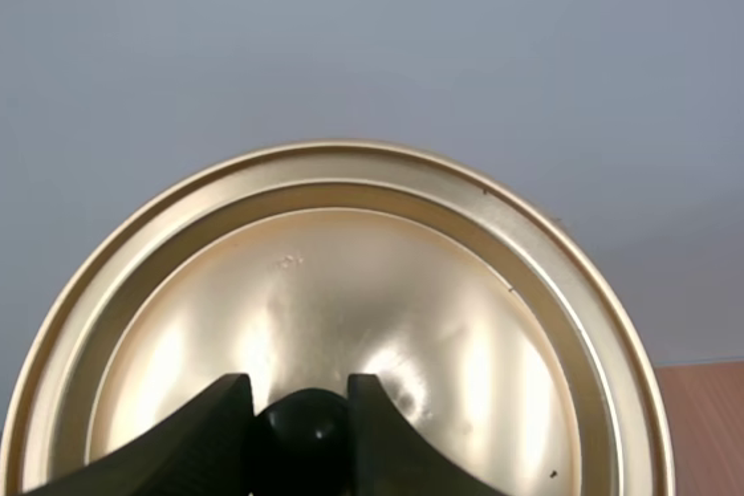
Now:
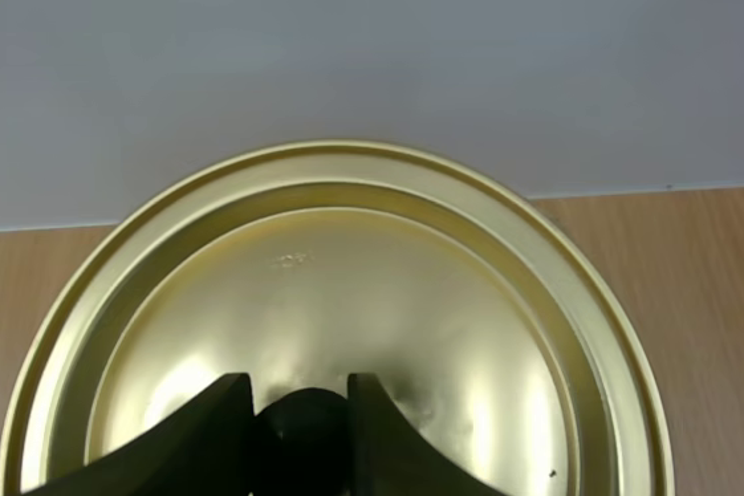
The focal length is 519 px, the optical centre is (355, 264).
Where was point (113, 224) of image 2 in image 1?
hidden
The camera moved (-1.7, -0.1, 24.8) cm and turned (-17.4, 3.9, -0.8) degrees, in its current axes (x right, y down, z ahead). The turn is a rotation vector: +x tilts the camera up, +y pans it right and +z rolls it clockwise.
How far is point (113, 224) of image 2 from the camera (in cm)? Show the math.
In image 1: hidden, so can't triangulate
Depth by eye ~ 28.8 cm
